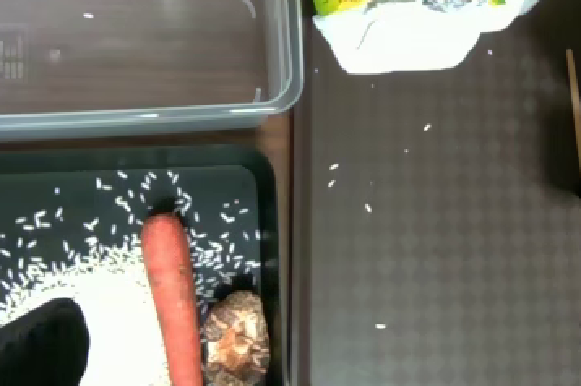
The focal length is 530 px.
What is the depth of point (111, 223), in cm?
35.1
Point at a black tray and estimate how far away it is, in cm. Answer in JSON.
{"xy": [442, 278], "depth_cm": 38.8}
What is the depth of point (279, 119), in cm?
38.6
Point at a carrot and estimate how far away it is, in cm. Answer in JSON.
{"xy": [164, 242], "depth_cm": 33.1}
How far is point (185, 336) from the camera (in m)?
0.33
